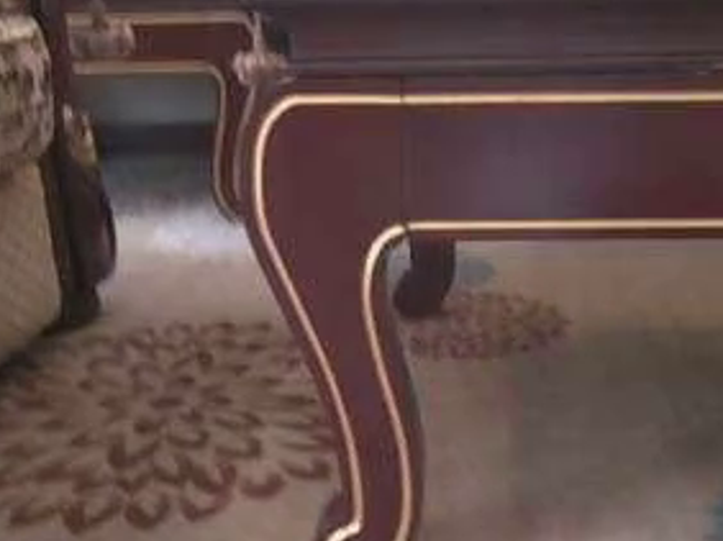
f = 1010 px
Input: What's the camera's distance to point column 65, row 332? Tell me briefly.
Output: About 4.9 feet from the camera.
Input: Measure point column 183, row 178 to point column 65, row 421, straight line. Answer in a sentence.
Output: My estimate is 4.7 feet.
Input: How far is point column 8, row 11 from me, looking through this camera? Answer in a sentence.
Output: Its depth is about 4.1 feet.
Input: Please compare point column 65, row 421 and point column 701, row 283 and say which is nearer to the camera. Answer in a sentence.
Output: Point column 65, row 421 is in front.
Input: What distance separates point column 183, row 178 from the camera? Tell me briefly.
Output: About 8.5 feet from the camera.
